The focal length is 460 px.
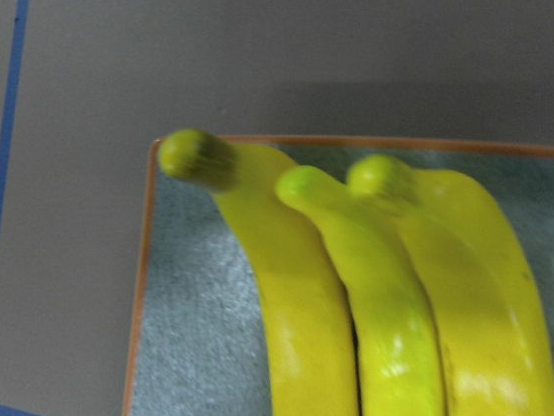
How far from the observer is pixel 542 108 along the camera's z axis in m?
0.23

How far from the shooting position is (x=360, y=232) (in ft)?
0.54

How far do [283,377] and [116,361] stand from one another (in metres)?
0.15

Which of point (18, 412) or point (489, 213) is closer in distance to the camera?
point (489, 213)

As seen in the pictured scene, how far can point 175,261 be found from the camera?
217mm

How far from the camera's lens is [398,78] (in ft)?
0.83

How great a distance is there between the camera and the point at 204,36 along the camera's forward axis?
0.942 ft

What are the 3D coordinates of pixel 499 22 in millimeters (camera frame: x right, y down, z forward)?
(116, -97, 239)

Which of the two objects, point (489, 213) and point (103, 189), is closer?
point (489, 213)

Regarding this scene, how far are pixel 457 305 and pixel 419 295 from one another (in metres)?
0.01

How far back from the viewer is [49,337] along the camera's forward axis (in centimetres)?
29.8

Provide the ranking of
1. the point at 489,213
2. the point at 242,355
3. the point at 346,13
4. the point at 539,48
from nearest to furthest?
the point at 489,213 < the point at 242,355 < the point at 539,48 < the point at 346,13

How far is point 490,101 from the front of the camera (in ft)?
0.78

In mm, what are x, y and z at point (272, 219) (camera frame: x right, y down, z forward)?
(-2, 4, 173)

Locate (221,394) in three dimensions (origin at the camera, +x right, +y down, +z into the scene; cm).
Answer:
(-2.5, 8.4, 20.7)

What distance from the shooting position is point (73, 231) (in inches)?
11.83

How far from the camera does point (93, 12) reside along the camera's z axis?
1.022 ft

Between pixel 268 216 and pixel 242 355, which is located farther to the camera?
pixel 242 355

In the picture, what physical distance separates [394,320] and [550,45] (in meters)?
0.17

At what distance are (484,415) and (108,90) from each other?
0.28 meters

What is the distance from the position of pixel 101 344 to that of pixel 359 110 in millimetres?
211

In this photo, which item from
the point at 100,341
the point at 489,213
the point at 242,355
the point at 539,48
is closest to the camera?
the point at 489,213
